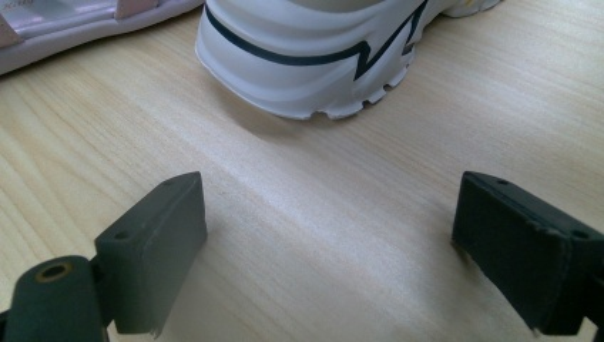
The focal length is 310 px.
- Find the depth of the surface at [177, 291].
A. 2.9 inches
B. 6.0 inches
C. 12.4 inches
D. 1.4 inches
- A
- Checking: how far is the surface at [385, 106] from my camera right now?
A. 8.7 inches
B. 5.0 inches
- B
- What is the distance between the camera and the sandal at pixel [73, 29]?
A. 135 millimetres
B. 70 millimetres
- A
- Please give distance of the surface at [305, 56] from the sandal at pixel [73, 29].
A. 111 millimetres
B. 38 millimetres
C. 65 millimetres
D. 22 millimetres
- A
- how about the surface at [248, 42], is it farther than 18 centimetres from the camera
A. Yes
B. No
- B
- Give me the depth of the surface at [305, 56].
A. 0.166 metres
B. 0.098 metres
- B
